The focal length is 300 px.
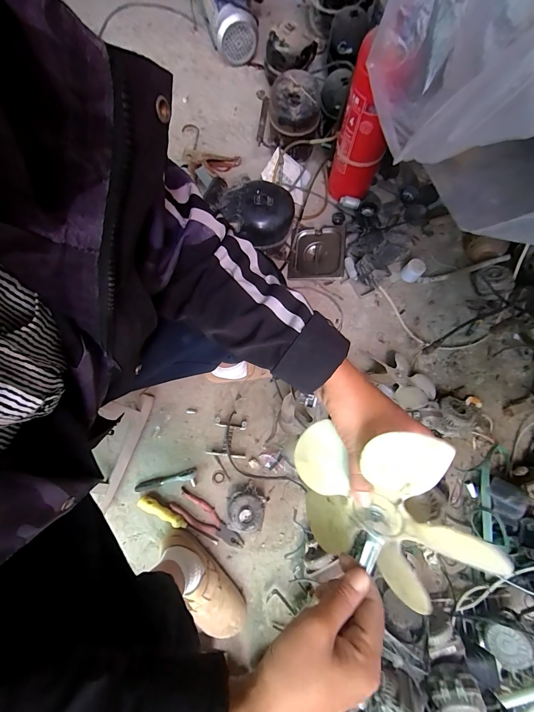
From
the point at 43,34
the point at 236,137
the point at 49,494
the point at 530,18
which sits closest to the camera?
the point at 43,34

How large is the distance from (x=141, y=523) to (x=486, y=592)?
0.78 m

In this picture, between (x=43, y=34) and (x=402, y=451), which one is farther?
(x=402, y=451)

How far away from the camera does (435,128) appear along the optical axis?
39.9 centimetres

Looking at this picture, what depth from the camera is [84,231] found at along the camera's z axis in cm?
15.8

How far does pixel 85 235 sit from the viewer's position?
159 millimetres

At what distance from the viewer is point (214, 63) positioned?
100.8 cm

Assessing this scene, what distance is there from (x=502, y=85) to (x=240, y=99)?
0.92 meters

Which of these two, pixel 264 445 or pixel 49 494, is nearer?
pixel 49 494

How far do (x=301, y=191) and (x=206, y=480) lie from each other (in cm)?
85.8

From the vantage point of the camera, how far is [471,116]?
0.35 metres

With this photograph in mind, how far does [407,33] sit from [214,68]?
32.23 inches

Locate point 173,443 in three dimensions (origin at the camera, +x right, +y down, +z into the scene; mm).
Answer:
(-233, 218, 751)

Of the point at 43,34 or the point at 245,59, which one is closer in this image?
the point at 43,34

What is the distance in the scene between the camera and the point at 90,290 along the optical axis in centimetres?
18.0

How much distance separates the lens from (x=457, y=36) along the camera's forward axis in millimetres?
446

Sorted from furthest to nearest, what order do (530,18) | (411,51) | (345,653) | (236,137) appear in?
1. (236,137)
2. (411,51)
3. (530,18)
4. (345,653)

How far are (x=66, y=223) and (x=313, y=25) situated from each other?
51.33 inches

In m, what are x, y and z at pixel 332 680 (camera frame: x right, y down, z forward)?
(0.046, 0.226, 0.211)

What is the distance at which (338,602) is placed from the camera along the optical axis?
0.796 feet

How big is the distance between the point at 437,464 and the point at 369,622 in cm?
13.7

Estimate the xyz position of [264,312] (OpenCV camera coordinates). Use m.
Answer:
(-0.002, -0.042, 0.291)

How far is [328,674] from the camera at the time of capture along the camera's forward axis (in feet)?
0.69
